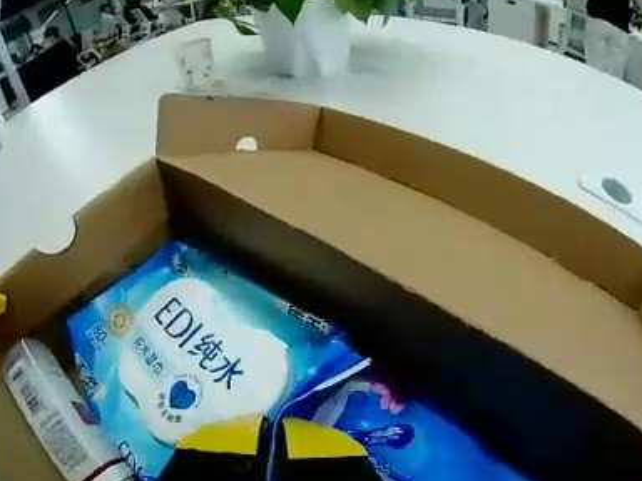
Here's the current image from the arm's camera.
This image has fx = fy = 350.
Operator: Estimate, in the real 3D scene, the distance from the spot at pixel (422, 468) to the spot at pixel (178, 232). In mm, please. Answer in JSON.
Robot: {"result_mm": 192}
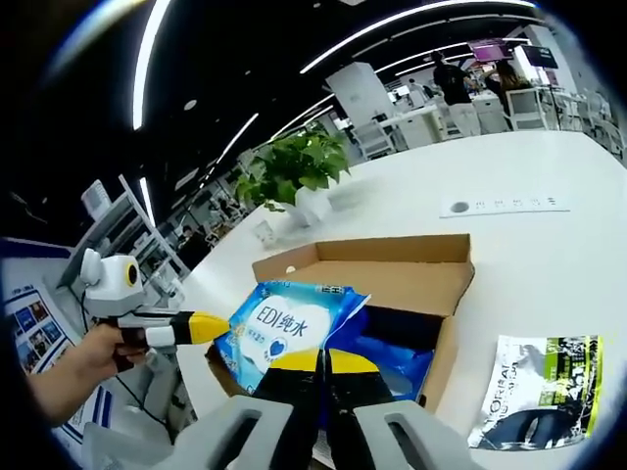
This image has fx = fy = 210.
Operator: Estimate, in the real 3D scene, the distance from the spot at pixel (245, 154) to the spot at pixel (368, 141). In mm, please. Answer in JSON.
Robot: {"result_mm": 4299}
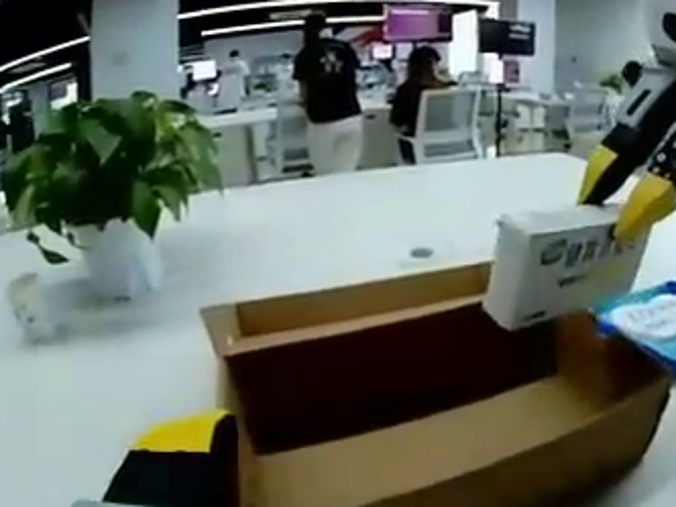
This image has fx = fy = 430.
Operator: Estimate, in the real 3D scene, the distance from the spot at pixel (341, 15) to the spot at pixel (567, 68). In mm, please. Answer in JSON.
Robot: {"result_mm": 3839}
